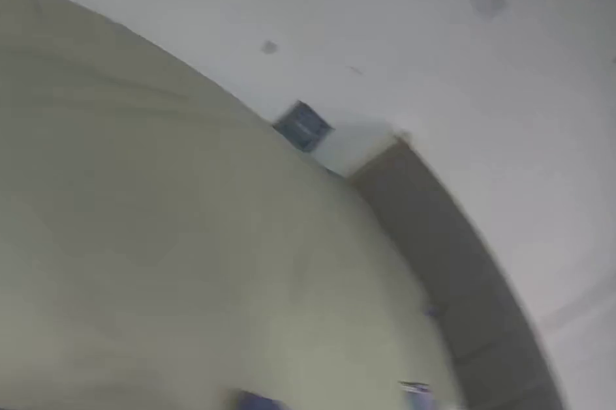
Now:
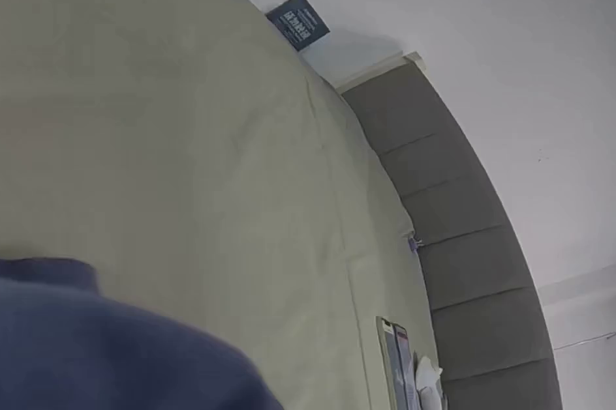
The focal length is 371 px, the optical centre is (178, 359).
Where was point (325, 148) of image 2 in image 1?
[350, 274]
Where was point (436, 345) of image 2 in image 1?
[461, 389]
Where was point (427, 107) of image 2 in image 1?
[421, 184]
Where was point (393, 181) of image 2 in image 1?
[405, 259]
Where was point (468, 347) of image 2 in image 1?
[485, 384]
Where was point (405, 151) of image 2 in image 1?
[410, 230]
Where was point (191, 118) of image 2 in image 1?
[284, 318]
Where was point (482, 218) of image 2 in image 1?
[480, 274]
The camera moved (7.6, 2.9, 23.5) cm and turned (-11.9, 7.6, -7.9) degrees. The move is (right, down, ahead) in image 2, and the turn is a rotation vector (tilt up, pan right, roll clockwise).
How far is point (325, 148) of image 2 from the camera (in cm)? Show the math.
Same point in image 1: (350, 274)
Lens distortion: too large to triangulate
Depth ≈ 44.8 cm
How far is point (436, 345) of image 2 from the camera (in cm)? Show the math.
Same point in image 1: (461, 389)
Lens distortion: too large to triangulate
Depth ≈ 71.5 cm
